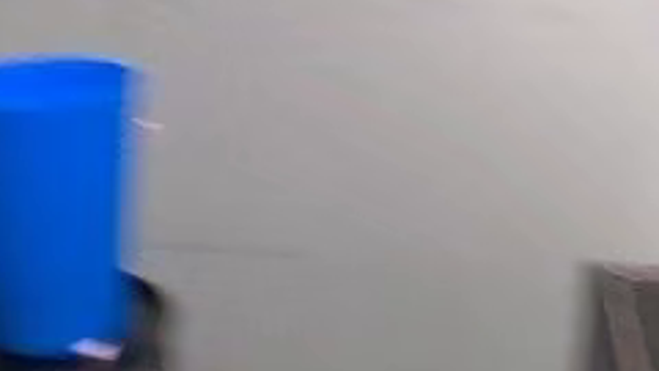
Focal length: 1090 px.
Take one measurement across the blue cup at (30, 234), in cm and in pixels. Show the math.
Actual span ~ 9.3 cm
Endpoints: (30, 59), (30, 355)
Span in the image = 355 - 59 = 296 px
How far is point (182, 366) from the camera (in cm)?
80.0
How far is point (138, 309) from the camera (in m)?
0.361
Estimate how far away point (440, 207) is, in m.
0.711
